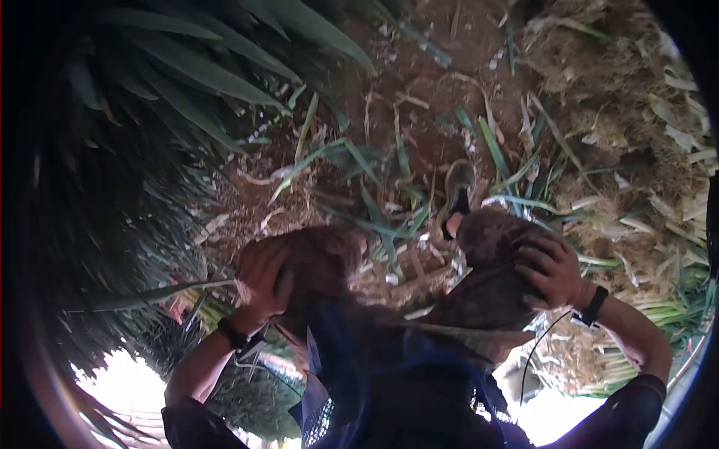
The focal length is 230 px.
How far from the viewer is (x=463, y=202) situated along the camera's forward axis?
697 mm

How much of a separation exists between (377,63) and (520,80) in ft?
1.485

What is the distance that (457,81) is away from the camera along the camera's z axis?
0.547 meters

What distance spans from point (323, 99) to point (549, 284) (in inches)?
28.11

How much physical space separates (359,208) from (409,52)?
531 millimetres

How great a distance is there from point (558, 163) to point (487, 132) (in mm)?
327

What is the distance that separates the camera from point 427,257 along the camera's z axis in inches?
35.76

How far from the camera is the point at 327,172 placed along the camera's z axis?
0.721 metres

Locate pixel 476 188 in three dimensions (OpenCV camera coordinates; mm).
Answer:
(352, -140, 741)

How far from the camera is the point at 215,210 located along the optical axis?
84.6 centimetres

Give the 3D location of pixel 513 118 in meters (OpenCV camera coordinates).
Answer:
(0.442, -0.352, 0.576)

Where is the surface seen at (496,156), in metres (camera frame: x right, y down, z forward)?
(0.398, -0.237, 0.655)

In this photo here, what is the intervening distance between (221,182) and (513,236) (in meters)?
1.003

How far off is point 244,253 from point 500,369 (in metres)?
2.590

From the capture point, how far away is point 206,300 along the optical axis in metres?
0.891

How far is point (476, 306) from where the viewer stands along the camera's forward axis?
375mm

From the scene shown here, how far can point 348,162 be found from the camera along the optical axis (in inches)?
27.51

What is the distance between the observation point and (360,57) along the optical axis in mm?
523
